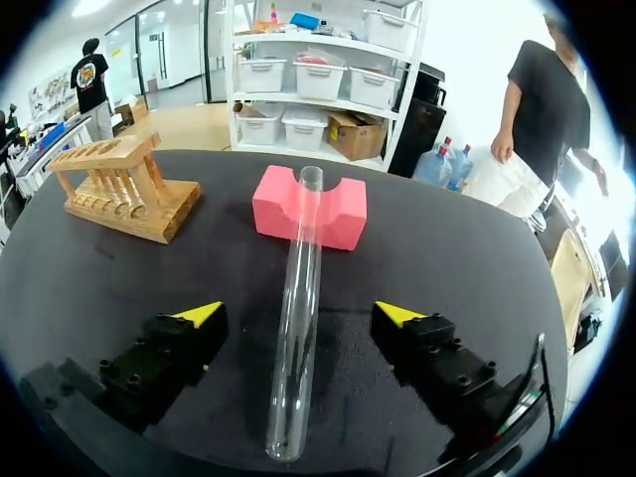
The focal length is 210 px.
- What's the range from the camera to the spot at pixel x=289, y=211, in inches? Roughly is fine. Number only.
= 6
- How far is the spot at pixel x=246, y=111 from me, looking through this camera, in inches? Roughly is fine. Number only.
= 49
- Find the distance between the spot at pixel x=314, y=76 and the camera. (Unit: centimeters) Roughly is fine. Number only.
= 94
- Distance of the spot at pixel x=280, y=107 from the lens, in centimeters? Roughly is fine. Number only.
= 143
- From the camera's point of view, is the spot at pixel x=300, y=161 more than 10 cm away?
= yes
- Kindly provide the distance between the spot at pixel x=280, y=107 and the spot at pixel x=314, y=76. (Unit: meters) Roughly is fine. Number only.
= 0.56
